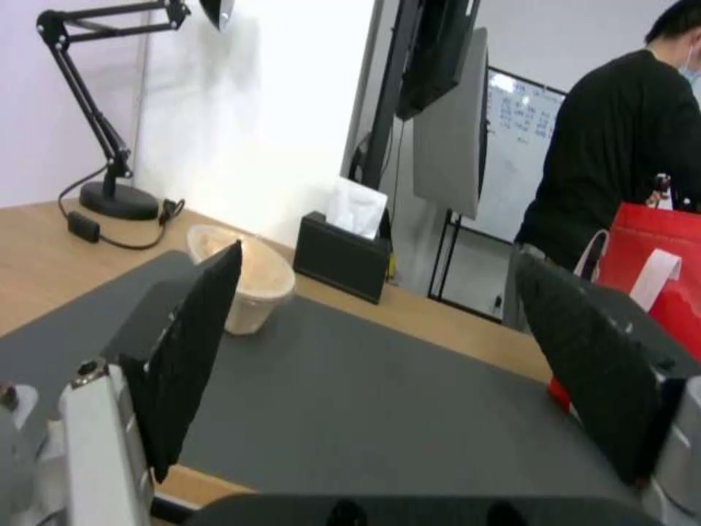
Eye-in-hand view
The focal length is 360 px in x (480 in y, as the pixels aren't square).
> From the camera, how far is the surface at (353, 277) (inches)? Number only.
29.6
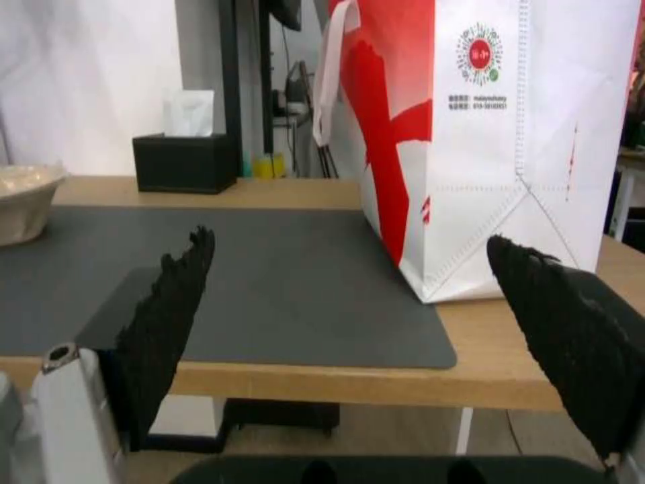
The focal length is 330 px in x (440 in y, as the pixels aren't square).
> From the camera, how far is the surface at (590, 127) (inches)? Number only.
12.7
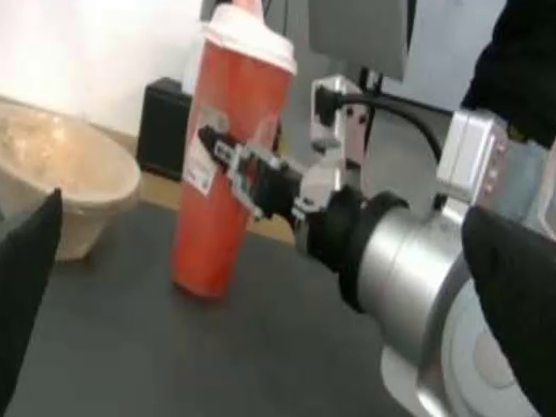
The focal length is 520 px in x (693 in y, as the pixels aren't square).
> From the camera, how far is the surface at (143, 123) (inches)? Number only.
28.6
